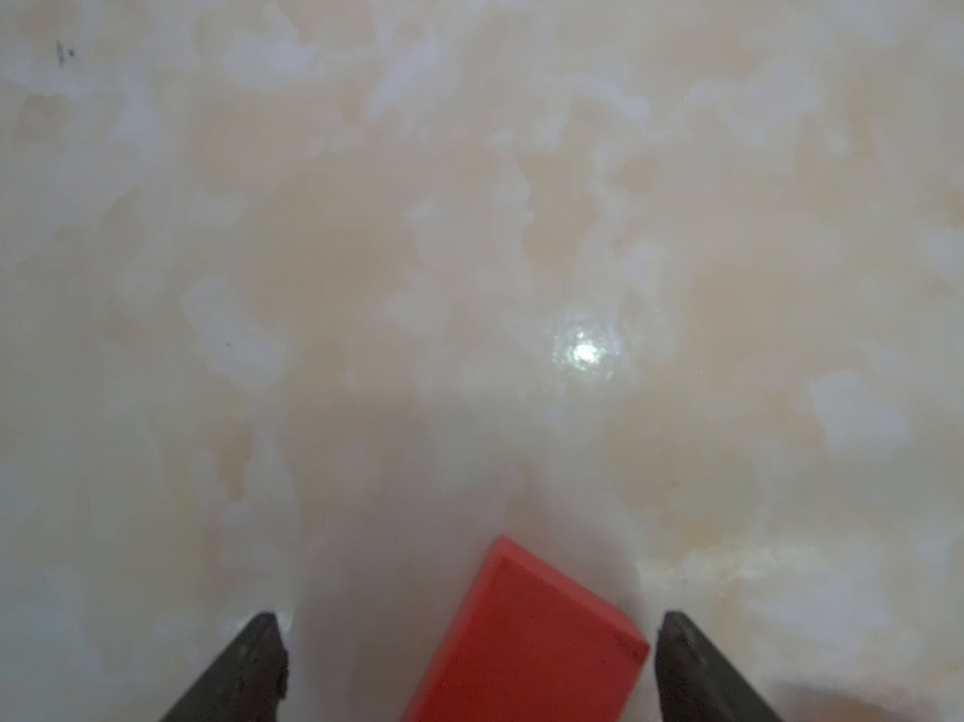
| the red brick at (510,704) lateral displacement (centimeters; count right as positive) | +0.6 |
